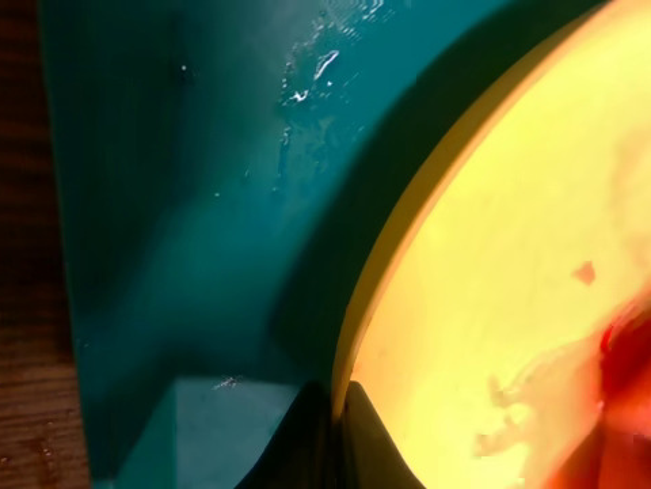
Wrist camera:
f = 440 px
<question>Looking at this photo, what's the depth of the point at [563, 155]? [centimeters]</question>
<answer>9.1 centimeters</answer>
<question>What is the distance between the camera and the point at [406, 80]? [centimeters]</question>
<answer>7.7 centimeters</answer>
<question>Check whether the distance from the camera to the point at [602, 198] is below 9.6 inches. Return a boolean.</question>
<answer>True</answer>
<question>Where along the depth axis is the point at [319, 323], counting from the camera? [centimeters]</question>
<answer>9.3 centimeters</answer>
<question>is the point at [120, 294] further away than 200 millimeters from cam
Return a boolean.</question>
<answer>False</answer>
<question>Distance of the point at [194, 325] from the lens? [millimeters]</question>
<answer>85 millimeters</answer>
